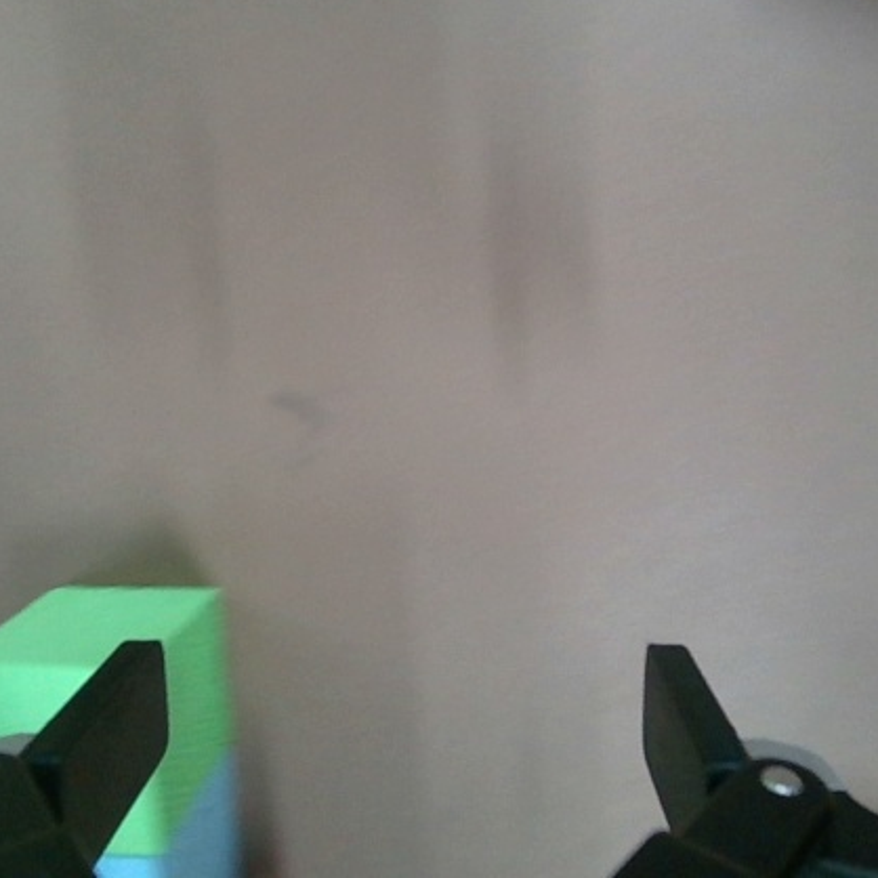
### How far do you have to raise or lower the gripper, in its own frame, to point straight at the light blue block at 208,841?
down 10.4 centimetres

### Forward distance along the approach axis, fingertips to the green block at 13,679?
6.5 centimetres

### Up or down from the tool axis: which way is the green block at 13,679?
down

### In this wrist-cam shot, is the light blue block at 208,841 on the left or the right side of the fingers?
left

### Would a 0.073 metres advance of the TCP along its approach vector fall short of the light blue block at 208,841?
yes

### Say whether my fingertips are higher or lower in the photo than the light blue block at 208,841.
higher

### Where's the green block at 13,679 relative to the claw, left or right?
left

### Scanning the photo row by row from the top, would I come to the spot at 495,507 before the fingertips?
yes

